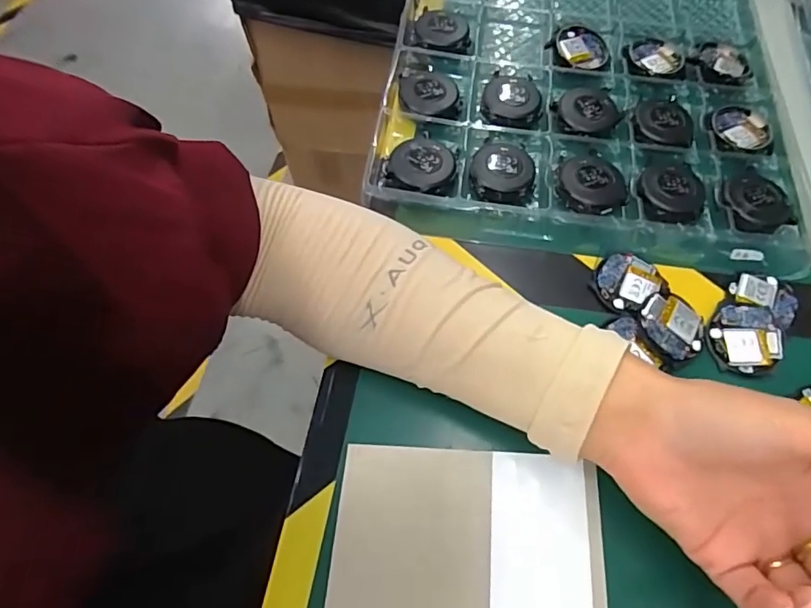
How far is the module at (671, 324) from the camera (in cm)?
30.4
